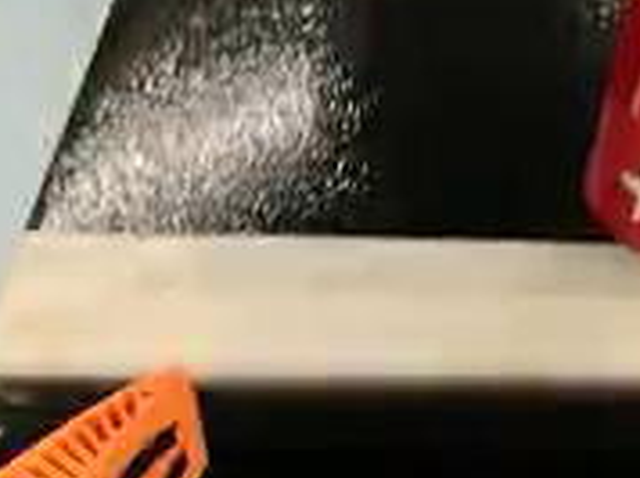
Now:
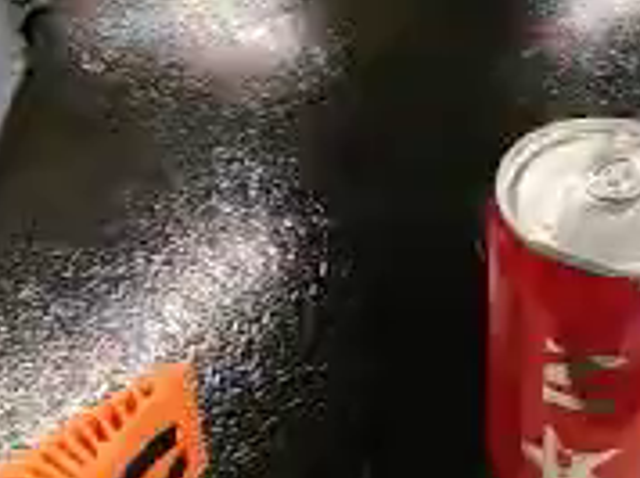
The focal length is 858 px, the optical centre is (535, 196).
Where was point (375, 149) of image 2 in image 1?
out of view
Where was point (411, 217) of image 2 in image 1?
[525, 9]
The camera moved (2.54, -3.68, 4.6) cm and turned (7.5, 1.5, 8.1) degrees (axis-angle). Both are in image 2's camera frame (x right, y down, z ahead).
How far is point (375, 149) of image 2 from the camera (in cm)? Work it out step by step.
Match in image 1: out of view, so can't triangulate
Depth by eye: about 35.3 cm
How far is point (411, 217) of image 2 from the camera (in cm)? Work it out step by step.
Match in image 1: (525, 9)
Lens distortion: small
Without the rotation = (525, 9) rotated by (-7.5, -1.5, -8.1) degrees = (485, 128)
Shift in y = 128 - 217 = -89 px
Pixels from centre = 128 - 196 = -68 px
Depth = (focal length * move down - pixels from centre * move ahead) / shift = (858 * (-3.68) - (-68) * 4.6) / (-89) = (-3157.44 - (-312.8)) / (-89) = -2844.64 / (-89) = 32.0 cm
